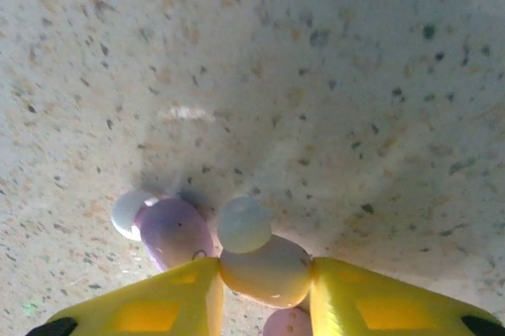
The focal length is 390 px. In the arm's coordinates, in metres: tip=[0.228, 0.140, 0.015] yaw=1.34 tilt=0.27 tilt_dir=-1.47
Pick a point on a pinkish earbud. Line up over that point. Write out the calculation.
Pinkish earbud: pixel (264, 267)
Going straight down, the gripper lands at: (266, 277)
Gap right in the image ≈ 0.001 m
Gap up in the image ≈ 0.009 m
Image right, in the arm's axes = (cos(yaw), sin(yaw)) = (cos(1.34), sin(1.34)) = (0.229, 0.973)
Image up, in the arm's axes = (-sin(yaw), cos(yaw)) = (-0.973, 0.229)
Move = gap right · image right + gap up · image up = 0.001 · (0.229, 0.973) + 0.009 · (-0.973, 0.229) = (-0.009, 0.003) m
Goal = tip + move = (0.228, 0.140) + (-0.009, 0.003) = (0.219, 0.143) m
Distance to move = √((-0.009)² + 0.003²) = 0.009 m
Lined up already (within 0.02 m)? 0.009 < 0.02, so yes
